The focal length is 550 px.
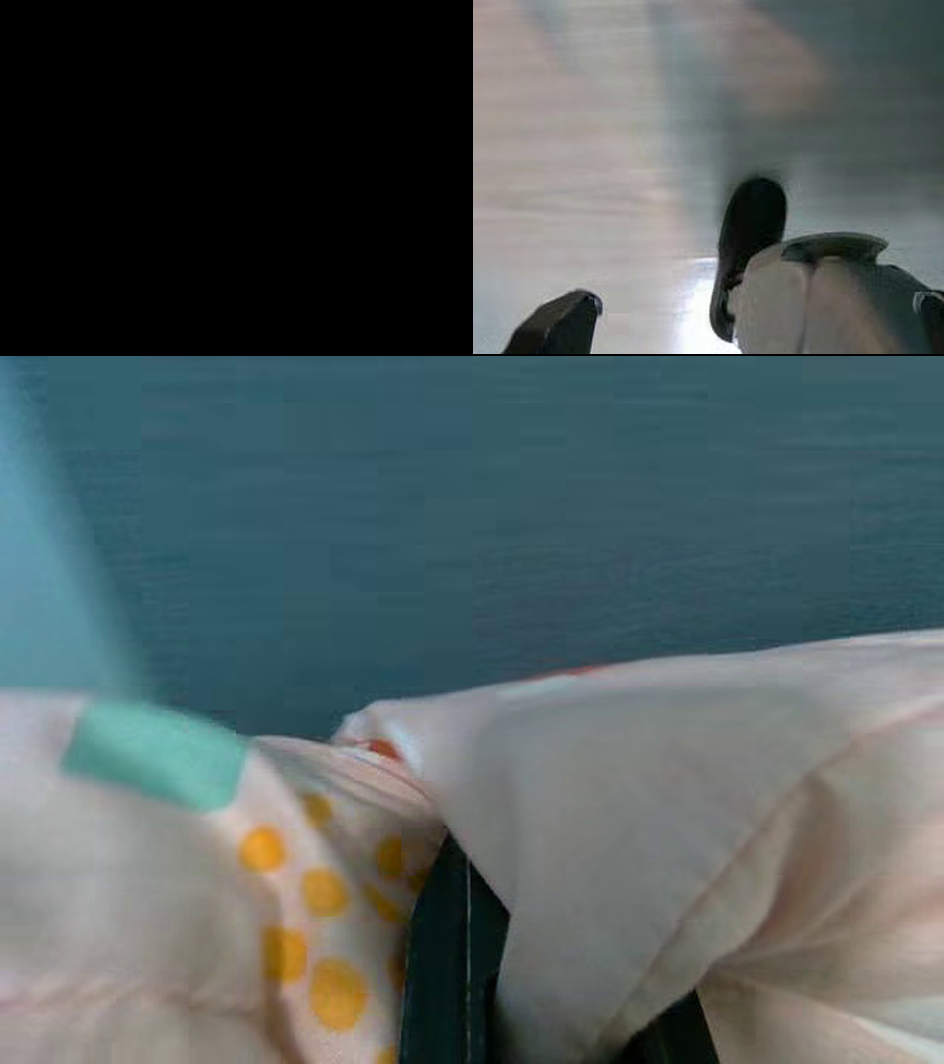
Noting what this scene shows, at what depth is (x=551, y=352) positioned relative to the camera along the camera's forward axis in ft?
0.28

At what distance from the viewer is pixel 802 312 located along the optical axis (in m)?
0.26

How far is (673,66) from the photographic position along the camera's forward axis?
59.6 cm

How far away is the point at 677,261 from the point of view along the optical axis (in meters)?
0.60

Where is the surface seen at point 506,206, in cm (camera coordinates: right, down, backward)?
(-21.4, 3.1, -58.6)

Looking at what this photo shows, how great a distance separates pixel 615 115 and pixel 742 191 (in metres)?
0.16

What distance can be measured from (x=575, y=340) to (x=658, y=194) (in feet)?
1.62

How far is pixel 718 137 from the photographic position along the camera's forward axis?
60.5cm

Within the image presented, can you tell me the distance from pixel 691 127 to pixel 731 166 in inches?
2.39

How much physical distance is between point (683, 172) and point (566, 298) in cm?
49.9

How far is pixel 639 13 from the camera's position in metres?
0.59

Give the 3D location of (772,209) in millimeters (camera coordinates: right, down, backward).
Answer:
(65, 34, -563)

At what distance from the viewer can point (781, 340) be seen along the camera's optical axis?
0.898ft

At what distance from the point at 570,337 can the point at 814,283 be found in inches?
6.69

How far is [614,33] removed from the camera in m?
0.59

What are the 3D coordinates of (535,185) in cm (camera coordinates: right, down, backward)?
(-18.1, 1.0, -58.4)

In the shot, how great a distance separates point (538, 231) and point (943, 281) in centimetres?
45.0

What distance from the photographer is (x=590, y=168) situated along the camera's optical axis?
0.59m
